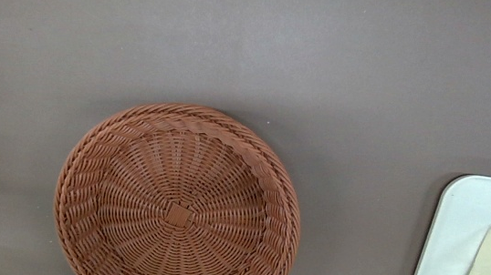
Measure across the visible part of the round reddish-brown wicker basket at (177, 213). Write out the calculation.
Actual size ~ 28.7 cm
Edge pixels: (55, 216), (298, 216)
Size in the image = 298 - 55 = 243 px
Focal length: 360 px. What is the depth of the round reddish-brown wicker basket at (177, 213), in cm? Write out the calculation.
Distance = focal length * actual size / size in the image = 360 * 28.7 / 243 = 42.5 cm
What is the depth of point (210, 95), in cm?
42.5
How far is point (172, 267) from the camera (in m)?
0.48
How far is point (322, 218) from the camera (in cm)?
46.0
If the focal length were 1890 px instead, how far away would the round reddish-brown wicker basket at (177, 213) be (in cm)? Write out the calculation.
Distance = focal length * actual size / size in the image = 1890 * 28.7 / 243 = 223.2 cm
